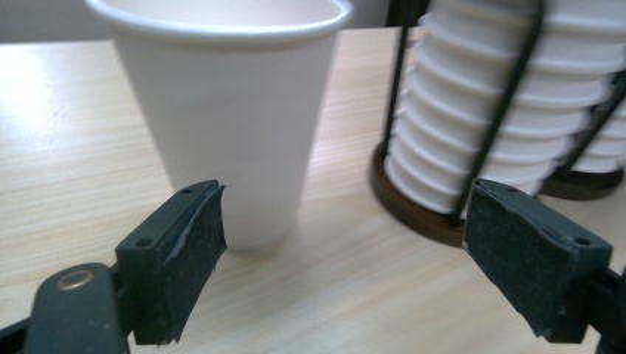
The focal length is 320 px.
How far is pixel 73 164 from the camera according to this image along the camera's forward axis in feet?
0.658

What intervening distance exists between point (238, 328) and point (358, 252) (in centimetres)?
6.9

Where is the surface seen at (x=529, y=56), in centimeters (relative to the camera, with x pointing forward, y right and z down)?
(11.6, 7.9, -4.4)

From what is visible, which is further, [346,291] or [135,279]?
[346,291]

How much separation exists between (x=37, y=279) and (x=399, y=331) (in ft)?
0.523

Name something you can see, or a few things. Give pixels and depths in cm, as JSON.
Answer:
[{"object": "cup", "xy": [228, 126], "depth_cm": 10.9}]

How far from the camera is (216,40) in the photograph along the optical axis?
88 millimetres

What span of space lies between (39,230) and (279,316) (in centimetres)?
12.9

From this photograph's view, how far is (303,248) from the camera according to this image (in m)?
0.167

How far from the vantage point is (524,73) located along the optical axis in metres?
0.119

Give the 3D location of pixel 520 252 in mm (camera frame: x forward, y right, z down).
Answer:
(71, 46, 17)

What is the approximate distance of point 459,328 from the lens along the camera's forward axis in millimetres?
141

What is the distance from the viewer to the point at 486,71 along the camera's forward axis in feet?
0.430

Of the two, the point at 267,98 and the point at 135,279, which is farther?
the point at 267,98

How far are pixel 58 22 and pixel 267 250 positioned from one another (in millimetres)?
1538

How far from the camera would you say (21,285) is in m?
0.137

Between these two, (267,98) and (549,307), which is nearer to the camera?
(549,307)

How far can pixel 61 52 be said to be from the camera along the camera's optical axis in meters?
0.338
